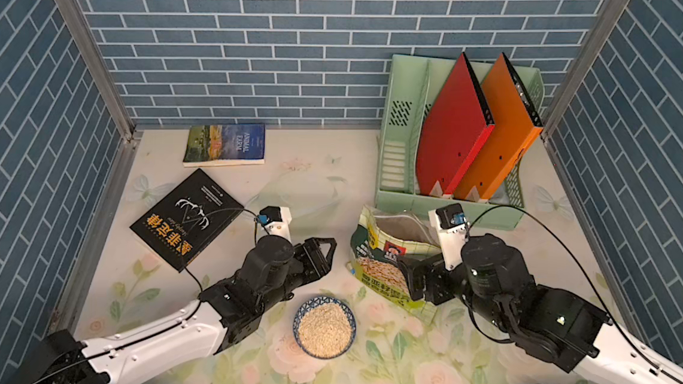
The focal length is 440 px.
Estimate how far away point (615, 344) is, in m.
0.49
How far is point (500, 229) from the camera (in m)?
1.00
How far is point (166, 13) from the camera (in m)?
1.00
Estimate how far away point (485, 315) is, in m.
0.58
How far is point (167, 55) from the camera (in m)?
1.09
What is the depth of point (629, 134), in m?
0.95
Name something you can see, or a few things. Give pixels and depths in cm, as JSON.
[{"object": "blue patterned ceramic bowl", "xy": [324, 328], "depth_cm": 81.0}, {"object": "black Murphy's law book", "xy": [180, 226], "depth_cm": 98.7}, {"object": "red binder folder", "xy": [461, 113], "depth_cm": 82.9}, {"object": "orange binder folder", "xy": [513, 115], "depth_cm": 85.1}, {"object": "blue Animal Farm book", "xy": [206, 144], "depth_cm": 118.4}]
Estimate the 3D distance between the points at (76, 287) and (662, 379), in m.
1.04
